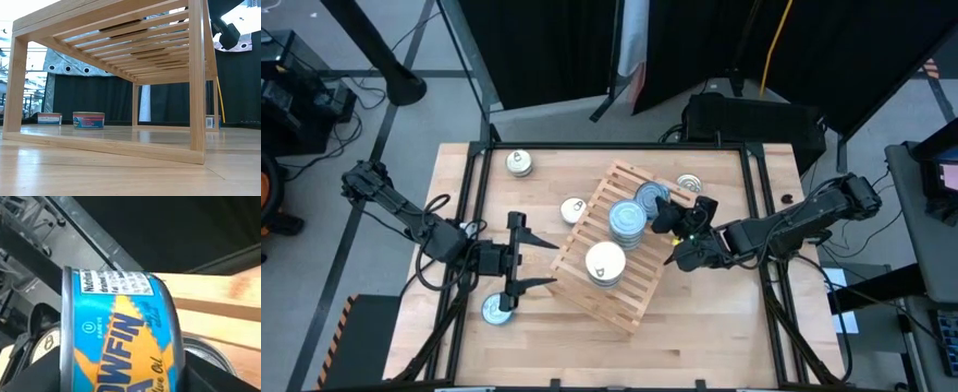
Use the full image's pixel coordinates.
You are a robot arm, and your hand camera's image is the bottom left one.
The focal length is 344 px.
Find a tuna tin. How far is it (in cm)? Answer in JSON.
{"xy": [121, 378], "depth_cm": 8.3}
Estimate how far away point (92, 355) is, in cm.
8.3
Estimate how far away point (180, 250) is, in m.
1.527
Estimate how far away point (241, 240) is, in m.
1.457
